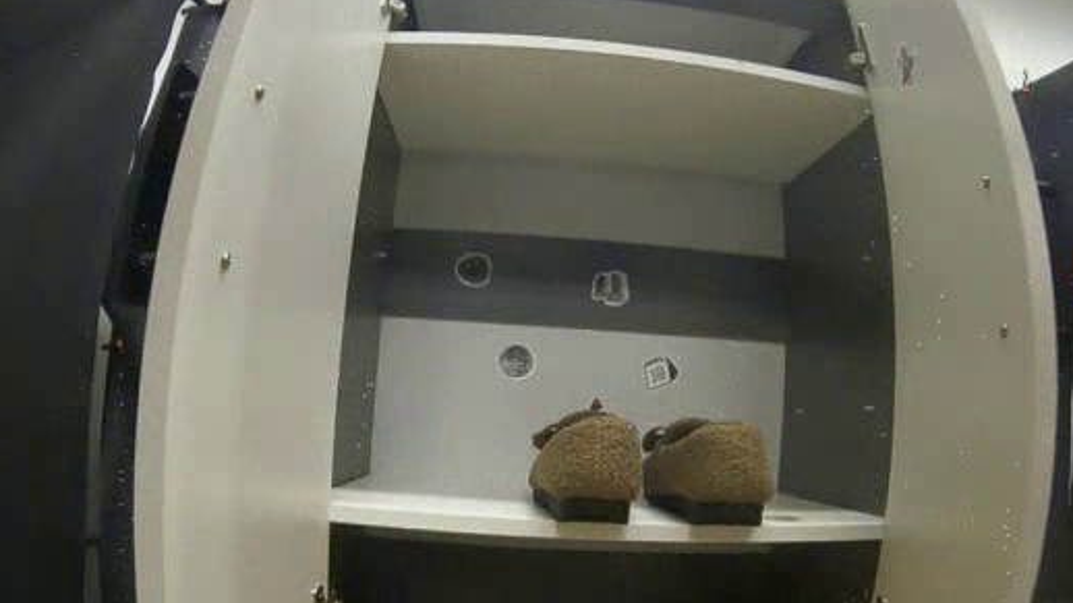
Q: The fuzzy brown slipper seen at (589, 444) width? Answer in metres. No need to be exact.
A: 0.07
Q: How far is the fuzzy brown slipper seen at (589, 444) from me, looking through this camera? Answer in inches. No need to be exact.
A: 18
